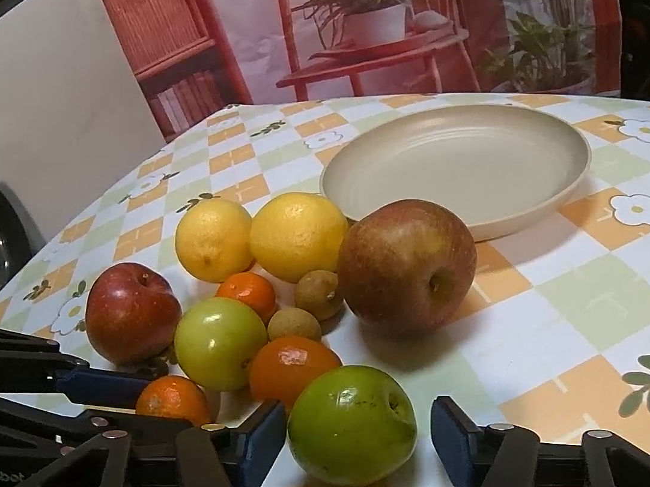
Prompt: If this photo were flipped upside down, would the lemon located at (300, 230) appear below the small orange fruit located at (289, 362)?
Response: yes

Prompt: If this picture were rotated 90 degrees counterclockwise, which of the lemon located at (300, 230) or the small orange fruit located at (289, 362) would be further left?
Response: the lemon

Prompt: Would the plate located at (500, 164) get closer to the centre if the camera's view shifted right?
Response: yes

